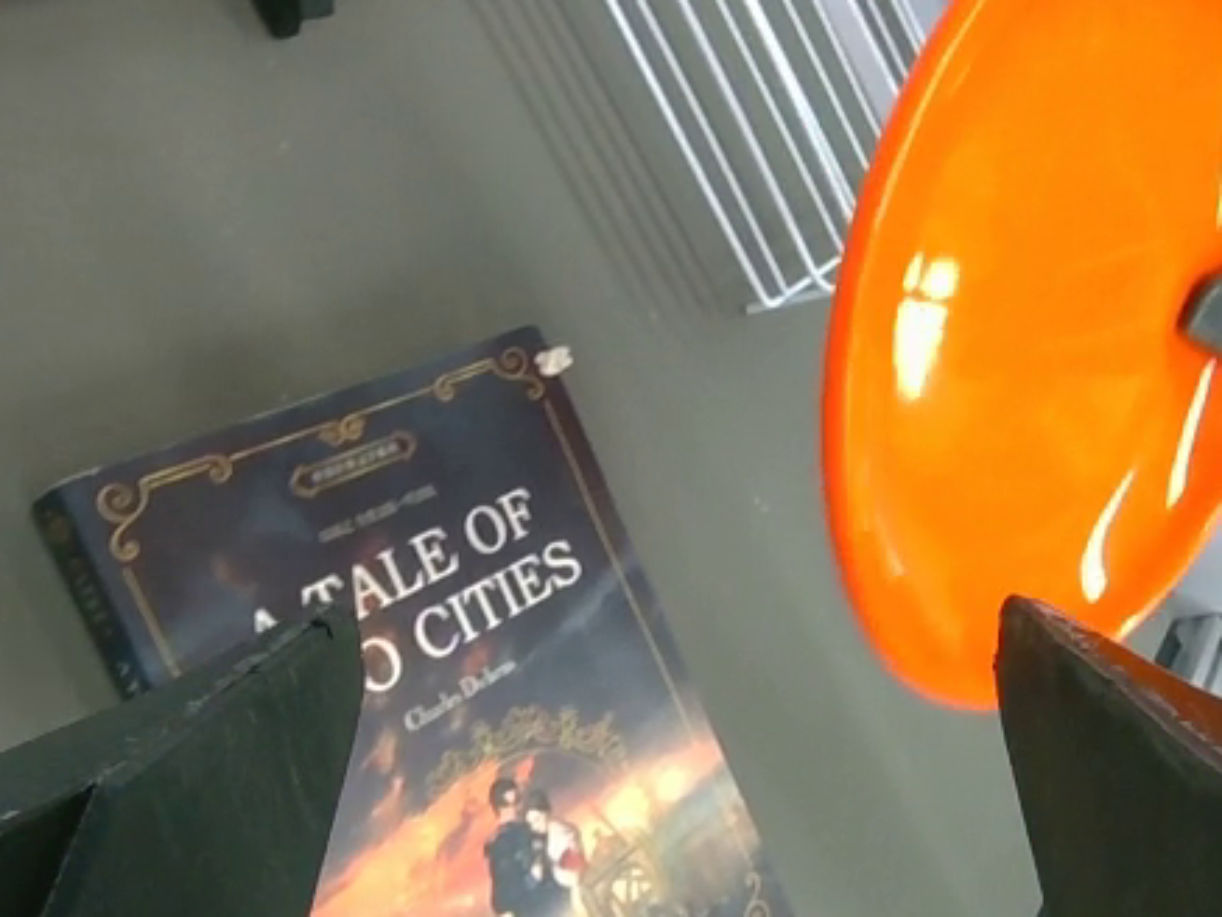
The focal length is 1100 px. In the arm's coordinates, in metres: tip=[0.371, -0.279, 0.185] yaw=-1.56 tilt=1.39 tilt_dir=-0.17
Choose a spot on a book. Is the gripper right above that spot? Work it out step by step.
Book: pixel (487, 770)
Going straight down, the gripper lands at: (199, 786)
Gap right in the picture ≈ 0.068 m
Gap up in the picture ≈ 0.010 m
Picture right, in the arm's axes = (cos(yaw), sin(yaw)) = (cos(-1.56), sin(-1.56)) = (0.011, -1.000)
Picture up, in the arm's axes = (-sin(yaw), cos(yaw)) = (1.000, 0.011)
Move = gap right × picture right + gap up × picture up = 0.068 × (0.011, -1.000) + 0.010 × (1.000, 0.011) = (0.011, -0.068) m
Goal = tip + move = (0.371, -0.279) + (0.011, -0.068) = (0.382, -0.347) m
Distance to move = √(0.011² + (-0.068)²) = 0.069 m
Lined up (within 0.02 m)? 0.069 ≥ 0.02, so no
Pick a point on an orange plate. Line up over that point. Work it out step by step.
Orange plate: pixel (1072, 292)
Going straight down, the gripper lands at: (199, 786)
Gap right in the picture ≈ 0.075 m
Gap up in the picture ≈ 0.076 m
Picture right, in the arm's axes = (cos(yaw), sin(yaw)) = (cos(-1.56), sin(-1.56)) = (0.011, -1.000)
Picture up, in the arm's axes = (-sin(yaw), cos(yaw)) = (1.000, 0.011)
Move = gap right × picture right + gap up × picture up = 0.075 × (0.011, -1.000) + 0.076 × (1.000, 0.011) = (0.077, -0.074) m
Goal = tip + move = (0.371, -0.279) + (0.077, -0.074) = (0.448, -0.353) m
Distance to move = √(0.077² + (-0.074)²) = 0.107 m
Lined up before the move (within 0.02 m)? 0.107 ≥ 0.02, so no
